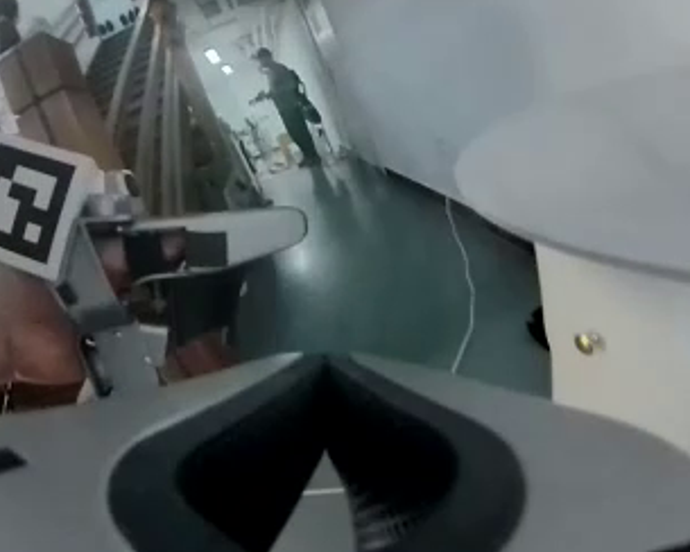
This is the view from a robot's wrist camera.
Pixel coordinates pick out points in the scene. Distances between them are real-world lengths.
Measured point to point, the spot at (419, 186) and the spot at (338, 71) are 151cm apart.
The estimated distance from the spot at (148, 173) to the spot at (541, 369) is 150cm.
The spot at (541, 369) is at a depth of 100cm.
